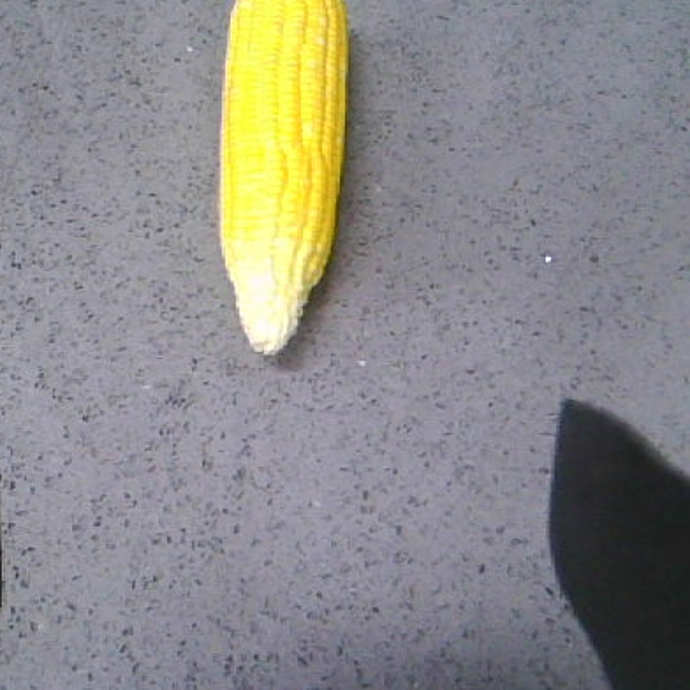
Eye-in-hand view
sideways and up-down fingertip shift to the corn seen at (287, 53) (millimeters; count left and down as positive) ... -5, -28
fingertips to the corn along approach axis (millimeters) ... 250
